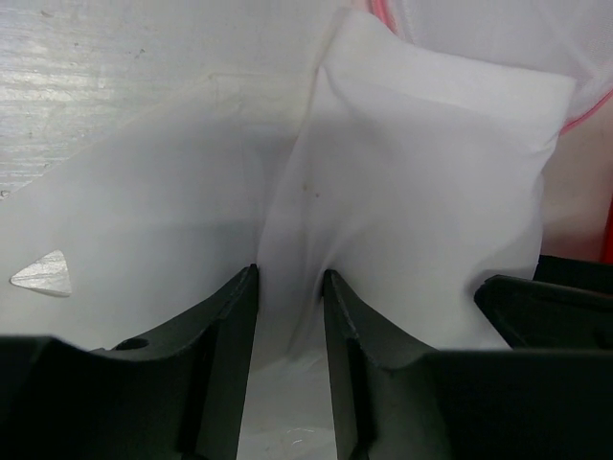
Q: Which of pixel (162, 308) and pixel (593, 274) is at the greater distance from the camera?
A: pixel (593, 274)
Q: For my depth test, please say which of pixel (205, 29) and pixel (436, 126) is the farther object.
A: pixel (436, 126)
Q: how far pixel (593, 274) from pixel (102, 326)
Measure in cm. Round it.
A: ~23 cm
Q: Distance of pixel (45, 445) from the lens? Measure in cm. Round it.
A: ~4 cm
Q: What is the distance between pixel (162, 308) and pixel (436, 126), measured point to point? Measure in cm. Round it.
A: ~13 cm
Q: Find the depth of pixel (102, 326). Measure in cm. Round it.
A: ~14 cm
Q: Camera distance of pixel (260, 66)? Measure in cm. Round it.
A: ~14 cm
